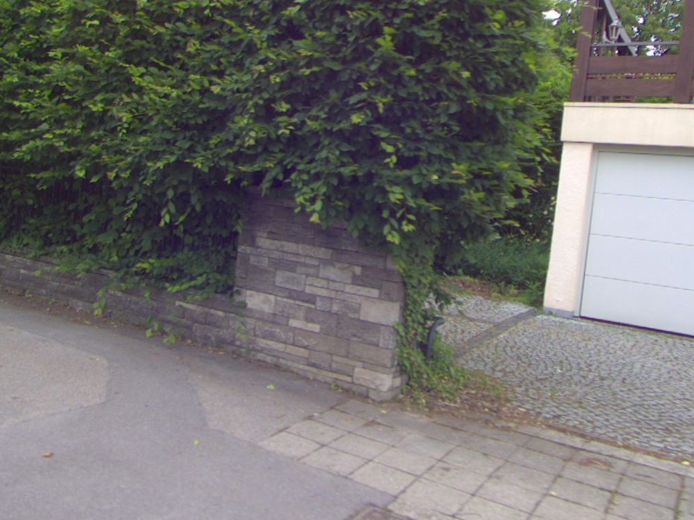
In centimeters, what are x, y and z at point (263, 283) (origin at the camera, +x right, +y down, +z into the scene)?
(-69, 18, 568)

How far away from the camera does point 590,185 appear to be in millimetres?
10216

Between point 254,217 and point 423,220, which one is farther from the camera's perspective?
point 254,217

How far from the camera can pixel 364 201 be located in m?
4.72

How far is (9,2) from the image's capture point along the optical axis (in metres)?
6.00

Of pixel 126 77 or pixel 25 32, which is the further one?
pixel 25 32

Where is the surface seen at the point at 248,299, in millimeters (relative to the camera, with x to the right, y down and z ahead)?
(-822, 309, 5713)

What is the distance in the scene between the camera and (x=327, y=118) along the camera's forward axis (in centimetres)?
464

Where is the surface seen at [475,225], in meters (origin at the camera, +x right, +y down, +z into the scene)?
(0.99, -0.26, 5.25)

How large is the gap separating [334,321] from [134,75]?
7.99 feet

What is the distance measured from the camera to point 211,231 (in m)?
6.02

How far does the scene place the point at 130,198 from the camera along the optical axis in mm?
5779

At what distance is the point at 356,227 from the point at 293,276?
1.03 metres

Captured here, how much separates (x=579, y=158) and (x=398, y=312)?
6198 millimetres

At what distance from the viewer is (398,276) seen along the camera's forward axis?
505cm

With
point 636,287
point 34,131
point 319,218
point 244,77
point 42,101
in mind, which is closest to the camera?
point 319,218

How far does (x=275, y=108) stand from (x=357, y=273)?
1.35 m

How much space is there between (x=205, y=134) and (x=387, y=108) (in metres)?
2.36

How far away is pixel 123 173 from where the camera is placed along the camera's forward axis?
18.3ft

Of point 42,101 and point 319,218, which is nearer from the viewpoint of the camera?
point 319,218

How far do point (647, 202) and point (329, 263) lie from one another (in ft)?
21.1

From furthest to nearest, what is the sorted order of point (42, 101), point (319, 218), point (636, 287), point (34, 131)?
point (636, 287) > point (34, 131) > point (42, 101) > point (319, 218)

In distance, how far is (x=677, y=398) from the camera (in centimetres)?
635
